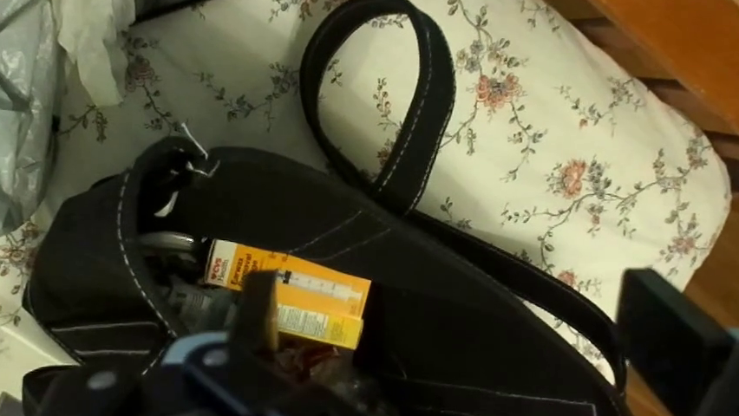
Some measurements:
**Question:** Farther one, the yellow-orange box at [300, 282] or the surface at [633, 254]?
**Answer:** the surface at [633, 254]

**Question:** Would you say the surface at [212, 103] sits under 20 cm away from the camera? Yes or no?
**Answer:** no

**Question:** distance camera the surface at [113, 146]
**Answer:** 54.1 cm

**Question:** need distance the surface at [686, 261] to the surface at [192, 269]
**Answer:** 55.1 cm

